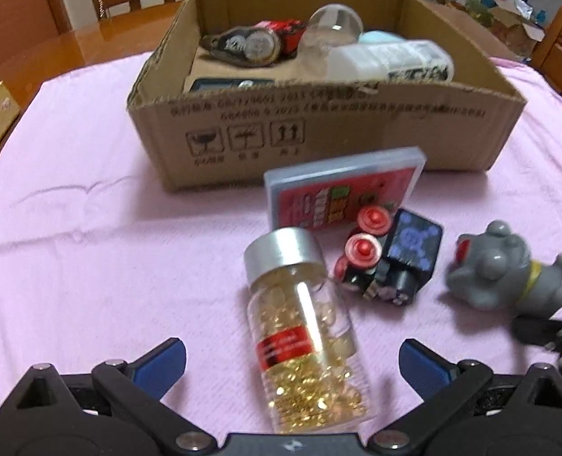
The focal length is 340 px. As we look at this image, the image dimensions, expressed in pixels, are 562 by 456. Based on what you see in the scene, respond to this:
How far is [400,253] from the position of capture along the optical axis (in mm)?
163

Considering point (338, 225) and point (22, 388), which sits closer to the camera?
point (22, 388)

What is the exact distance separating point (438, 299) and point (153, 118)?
7.49 inches

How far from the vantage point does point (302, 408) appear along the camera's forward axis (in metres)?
0.117

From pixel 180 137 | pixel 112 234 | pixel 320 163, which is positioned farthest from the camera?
pixel 112 234

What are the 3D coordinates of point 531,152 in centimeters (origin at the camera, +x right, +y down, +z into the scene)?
(23.6, -7.9, 25.0)

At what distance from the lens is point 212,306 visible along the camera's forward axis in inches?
7.00

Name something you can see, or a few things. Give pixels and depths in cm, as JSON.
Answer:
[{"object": "pink cloth", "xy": [70, 247], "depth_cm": 20.1}, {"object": "cardboard box", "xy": [324, 139], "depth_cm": 19.6}, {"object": "red card case", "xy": [341, 189], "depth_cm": 17.2}]

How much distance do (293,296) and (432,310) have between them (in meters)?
0.091

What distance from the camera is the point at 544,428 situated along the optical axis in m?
0.045

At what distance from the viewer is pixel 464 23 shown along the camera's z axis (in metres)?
0.460

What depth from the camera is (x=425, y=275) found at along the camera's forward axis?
161mm

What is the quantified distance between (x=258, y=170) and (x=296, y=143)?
0.032m

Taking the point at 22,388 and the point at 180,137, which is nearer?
the point at 22,388

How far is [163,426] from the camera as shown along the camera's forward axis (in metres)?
0.061

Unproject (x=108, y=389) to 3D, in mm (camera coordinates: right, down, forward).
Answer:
(-47, 42, 73)

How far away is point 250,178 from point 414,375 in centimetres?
15.5

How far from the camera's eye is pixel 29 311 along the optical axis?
0.174m
